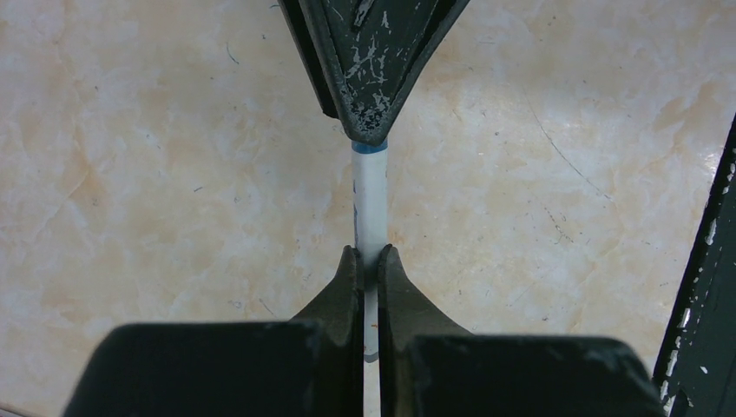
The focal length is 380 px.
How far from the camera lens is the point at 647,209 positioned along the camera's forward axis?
0.266 meters

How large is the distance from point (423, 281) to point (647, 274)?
160 millimetres

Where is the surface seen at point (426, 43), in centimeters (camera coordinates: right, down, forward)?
(1.5, -4.6, 10.4)

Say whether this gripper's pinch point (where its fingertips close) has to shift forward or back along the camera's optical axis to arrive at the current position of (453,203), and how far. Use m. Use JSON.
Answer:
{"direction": "forward", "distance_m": 0.123}

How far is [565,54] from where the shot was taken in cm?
26.5

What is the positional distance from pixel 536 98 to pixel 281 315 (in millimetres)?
245

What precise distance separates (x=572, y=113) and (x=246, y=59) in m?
0.240

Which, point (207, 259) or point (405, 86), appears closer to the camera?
point (405, 86)

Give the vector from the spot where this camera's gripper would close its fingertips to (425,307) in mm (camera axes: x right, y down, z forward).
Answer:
(12, 4, -63)

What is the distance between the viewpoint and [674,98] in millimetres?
262

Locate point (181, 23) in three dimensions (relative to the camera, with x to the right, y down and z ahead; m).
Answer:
(-0.144, -0.138, 0.278)

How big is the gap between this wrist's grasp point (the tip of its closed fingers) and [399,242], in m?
0.128

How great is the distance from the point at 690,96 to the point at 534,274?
0.166 m

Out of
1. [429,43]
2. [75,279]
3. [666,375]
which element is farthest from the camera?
[75,279]

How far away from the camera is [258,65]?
277 millimetres

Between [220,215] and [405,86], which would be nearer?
[405,86]

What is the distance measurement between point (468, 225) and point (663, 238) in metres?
0.140

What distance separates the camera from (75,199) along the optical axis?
0.287m

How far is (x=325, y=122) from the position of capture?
0.903 ft

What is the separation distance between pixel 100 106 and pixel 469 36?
0.925 feet

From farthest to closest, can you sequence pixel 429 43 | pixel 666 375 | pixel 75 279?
pixel 75 279
pixel 666 375
pixel 429 43

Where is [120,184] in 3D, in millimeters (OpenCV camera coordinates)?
(-195, -18, 285)

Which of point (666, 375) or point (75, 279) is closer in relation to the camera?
point (666, 375)

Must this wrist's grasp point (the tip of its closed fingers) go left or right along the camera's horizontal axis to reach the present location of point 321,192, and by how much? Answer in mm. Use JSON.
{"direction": "left", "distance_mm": 39}

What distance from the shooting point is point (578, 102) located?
266 millimetres

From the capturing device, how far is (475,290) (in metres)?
0.274

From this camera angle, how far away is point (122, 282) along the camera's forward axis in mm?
287
